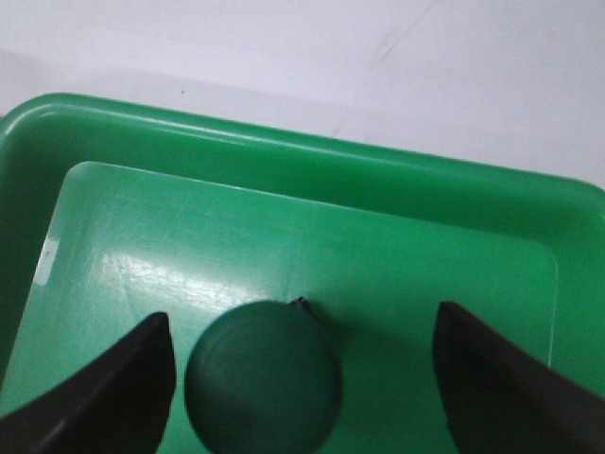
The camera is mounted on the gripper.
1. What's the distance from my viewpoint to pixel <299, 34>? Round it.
20 cm.
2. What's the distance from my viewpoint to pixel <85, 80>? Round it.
20 cm.
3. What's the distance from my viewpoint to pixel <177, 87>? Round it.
20 cm.
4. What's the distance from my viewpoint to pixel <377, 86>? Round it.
20 cm.
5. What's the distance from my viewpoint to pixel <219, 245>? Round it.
19 cm.
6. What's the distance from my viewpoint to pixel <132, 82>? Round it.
20 cm.
